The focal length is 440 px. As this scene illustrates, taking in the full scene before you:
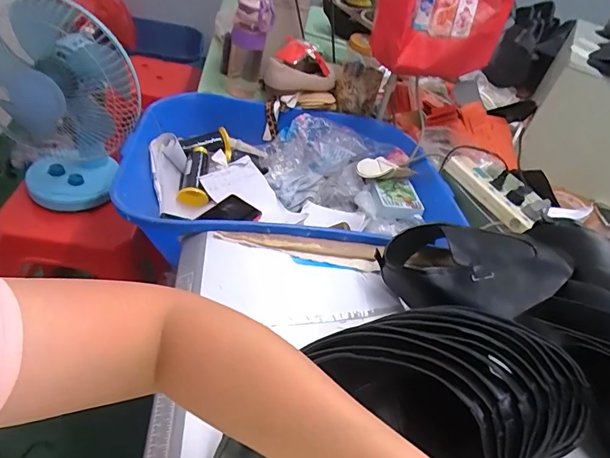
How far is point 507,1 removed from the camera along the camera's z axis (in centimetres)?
90.3

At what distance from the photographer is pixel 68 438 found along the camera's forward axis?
1061 millimetres

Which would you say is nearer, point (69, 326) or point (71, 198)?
point (69, 326)

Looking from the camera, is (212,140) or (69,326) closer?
(69,326)

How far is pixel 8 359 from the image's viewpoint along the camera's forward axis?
8.44 inches

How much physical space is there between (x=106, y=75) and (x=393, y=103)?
0.694m

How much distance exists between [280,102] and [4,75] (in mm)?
570

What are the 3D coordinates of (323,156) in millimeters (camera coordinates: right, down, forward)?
(44, -172, 1042)

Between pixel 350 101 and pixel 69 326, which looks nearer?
pixel 69 326

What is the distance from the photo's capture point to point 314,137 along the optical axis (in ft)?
3.455

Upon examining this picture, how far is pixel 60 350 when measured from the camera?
0.266m

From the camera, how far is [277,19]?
1.143 m

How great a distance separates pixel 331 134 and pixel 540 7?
1879mm

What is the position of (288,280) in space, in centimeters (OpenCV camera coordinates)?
(-2.3, 7.2, 61.6)

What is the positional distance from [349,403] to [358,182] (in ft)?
2.566

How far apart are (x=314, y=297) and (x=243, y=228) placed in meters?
0.157

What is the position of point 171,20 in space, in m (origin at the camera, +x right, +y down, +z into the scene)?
(-0.735, -1.149, 2.398)

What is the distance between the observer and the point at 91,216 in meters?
0.996

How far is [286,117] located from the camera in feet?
3.525

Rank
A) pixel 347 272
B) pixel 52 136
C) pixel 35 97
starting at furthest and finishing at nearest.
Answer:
pixel 52 136 > pixel 35 97 > pixel 347 272

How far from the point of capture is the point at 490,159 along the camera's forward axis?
1.002 m

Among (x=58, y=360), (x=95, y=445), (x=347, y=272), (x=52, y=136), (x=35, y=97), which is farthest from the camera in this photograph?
(x=95, y=445)

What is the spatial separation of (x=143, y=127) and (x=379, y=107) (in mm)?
591
